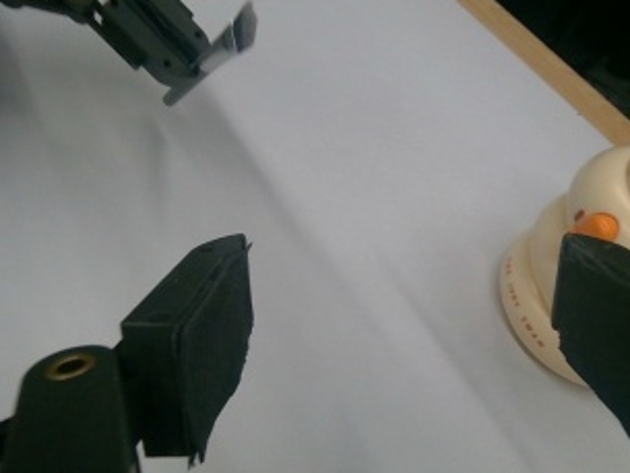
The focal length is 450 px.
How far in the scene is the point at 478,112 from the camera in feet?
1.175

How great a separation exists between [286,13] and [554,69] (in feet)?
0.908

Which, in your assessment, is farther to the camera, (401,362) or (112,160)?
(112,160)

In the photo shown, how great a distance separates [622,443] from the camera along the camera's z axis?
219 millimetres

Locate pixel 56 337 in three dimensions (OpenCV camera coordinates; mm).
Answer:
(-110, 43, 205)

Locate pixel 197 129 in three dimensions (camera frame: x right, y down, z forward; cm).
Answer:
(-7.2, -6.7, 28.9)

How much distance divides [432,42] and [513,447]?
0.346 metres

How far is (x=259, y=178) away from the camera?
27.5 cm

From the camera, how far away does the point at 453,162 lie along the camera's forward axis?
1.043 feet

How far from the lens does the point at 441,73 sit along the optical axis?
38.0 centimetres

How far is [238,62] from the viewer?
1.093ft

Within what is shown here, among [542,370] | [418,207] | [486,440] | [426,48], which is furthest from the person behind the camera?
[426,48]

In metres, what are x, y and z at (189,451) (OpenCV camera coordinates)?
(-0.018, 0.032, 0.069)

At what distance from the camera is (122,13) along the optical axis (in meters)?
0.186

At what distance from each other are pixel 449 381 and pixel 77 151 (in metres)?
0.236

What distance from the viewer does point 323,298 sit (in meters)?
0.237

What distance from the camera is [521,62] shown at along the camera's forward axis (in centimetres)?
42.1

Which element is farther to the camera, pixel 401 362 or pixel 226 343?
pixel 401 362

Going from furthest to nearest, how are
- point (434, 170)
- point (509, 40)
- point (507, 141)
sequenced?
point (509, 40) > point (507, 141) > point (434, 170)

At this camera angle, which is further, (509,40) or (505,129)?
(509,40)

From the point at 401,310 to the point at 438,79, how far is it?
8.95 inches

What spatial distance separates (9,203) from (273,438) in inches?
6.80

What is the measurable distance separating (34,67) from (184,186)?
127 mm
